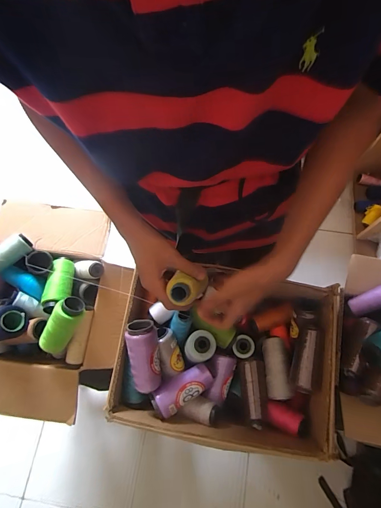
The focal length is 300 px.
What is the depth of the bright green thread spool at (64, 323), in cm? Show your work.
Edge pixels: (76, 297), (47, 354)
Actual span ≈ 12.0 cm
Apparent span = √((76 − 47)² + (354 − 297)²) = 64 px
Distance = focal length × actual span ÷ apparent span = 300 × 12.0 ÷ 64 = 56.2 cm
